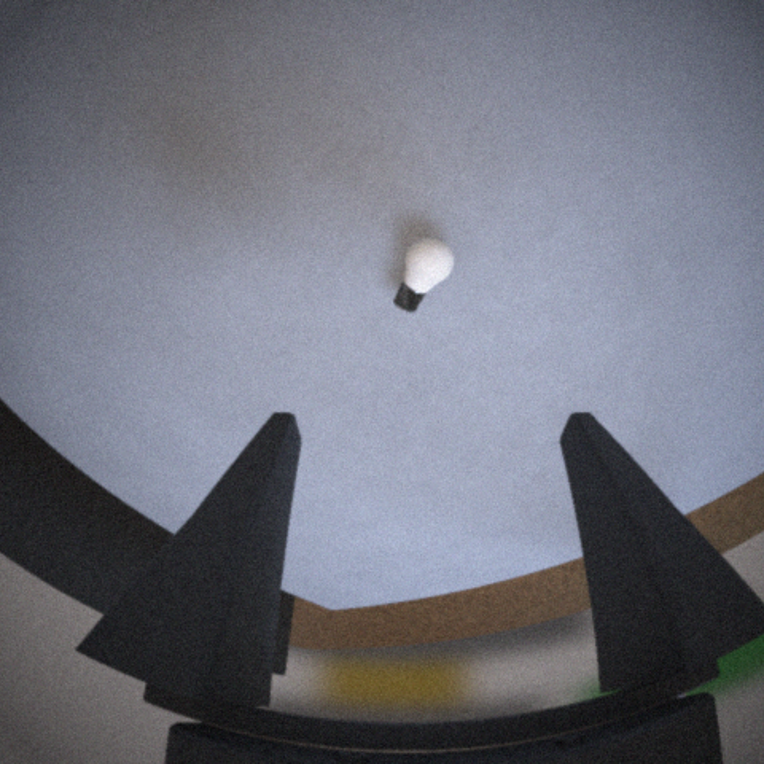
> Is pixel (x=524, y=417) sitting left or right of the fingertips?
right
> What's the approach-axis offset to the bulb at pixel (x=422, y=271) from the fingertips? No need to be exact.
7 centimetres
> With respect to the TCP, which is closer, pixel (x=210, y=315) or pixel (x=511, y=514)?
pixel (x=210, y=315)
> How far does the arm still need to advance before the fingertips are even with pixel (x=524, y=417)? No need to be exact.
9 centimetres
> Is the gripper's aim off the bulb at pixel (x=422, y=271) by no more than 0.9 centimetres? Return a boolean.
false
